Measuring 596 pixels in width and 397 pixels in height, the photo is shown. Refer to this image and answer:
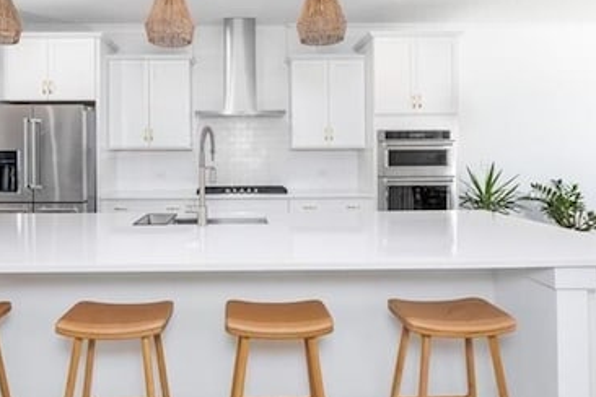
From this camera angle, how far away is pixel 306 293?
6.88 feet

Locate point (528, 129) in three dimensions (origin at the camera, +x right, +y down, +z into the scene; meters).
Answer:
(2.38, -0.75, 5.31)

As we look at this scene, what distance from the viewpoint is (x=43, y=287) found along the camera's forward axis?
1958mm

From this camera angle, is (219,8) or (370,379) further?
(219,8)

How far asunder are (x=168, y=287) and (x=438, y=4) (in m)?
3.62

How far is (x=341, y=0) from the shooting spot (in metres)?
4.10

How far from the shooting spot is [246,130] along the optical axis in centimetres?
493

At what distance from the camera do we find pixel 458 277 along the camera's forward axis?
7.16ft

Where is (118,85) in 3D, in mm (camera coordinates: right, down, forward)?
(-1714, -1076, 4335)

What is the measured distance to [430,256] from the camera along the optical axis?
1669 millimetres

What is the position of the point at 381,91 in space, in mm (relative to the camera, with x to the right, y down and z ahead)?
(750, -991, 4467)

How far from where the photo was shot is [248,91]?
459 centimetres

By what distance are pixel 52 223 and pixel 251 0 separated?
2.65 metres

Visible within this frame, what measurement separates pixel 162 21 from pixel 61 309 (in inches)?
51.7

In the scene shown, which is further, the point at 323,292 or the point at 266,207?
the point at 266,207

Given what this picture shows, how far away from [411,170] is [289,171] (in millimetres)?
1241

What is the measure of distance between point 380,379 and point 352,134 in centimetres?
284

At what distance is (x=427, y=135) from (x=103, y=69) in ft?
9.95

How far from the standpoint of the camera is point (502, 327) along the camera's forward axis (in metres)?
1.76

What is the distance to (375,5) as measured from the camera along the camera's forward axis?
4315mm
